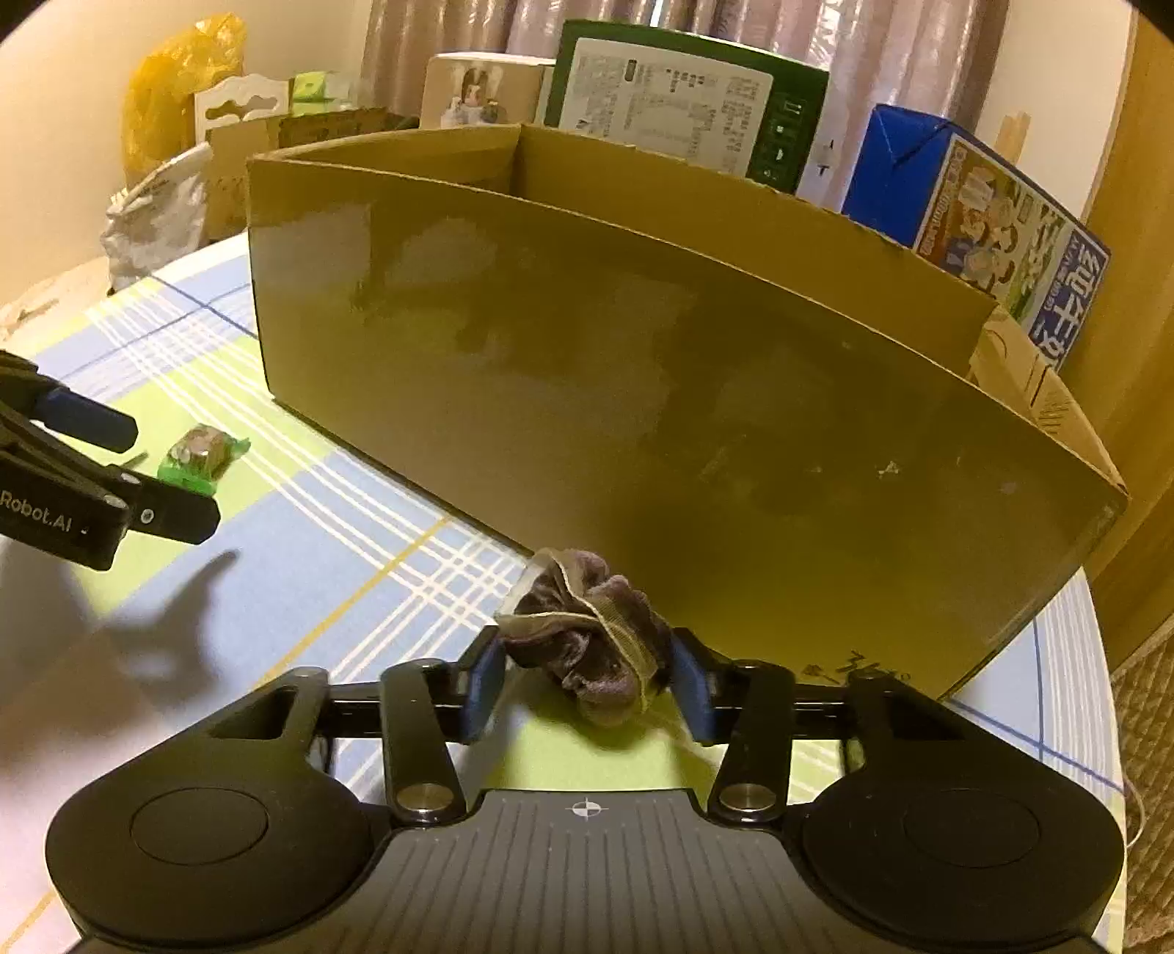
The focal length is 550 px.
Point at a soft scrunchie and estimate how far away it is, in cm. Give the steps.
Position in the image: (587, 646)
Edges: (519, 580), (660, 690)
Apparent size = √((660 - 519)² + (690 - 580)²) = 179 px
Physical size ≈ 4.5 cm
Distance from the camera = focal length · physical size / apparent size = 550 · 4.5 / 179 = 13.8 cm
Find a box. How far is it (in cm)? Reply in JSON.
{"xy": [660, 410], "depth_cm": 14.5}
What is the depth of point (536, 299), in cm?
14.2
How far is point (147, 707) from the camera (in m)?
0.128
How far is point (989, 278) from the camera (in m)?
0.316
